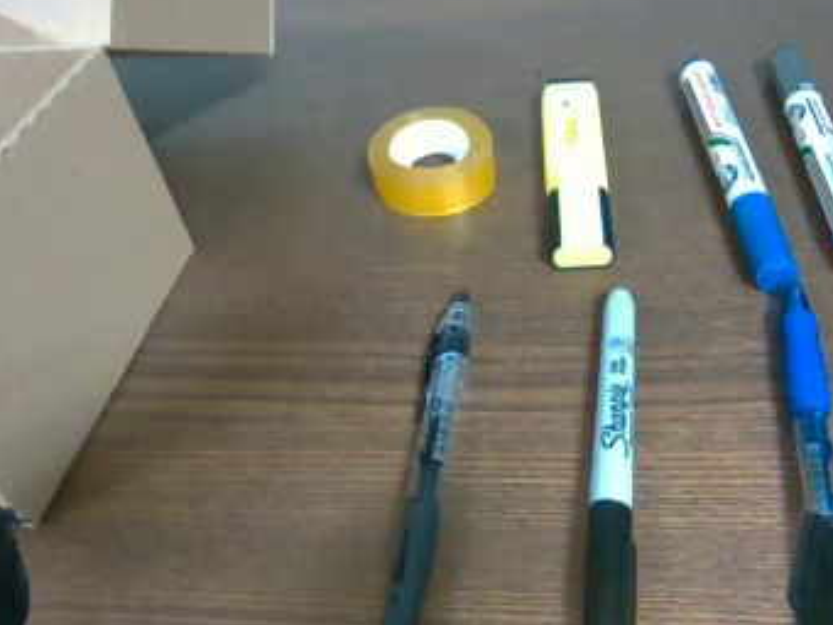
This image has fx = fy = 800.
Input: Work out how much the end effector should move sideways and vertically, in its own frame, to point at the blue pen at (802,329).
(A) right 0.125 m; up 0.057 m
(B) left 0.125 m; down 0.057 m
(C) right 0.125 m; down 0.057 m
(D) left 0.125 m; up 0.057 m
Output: C
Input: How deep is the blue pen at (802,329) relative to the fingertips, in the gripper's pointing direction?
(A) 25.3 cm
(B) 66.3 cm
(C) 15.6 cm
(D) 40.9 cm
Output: C
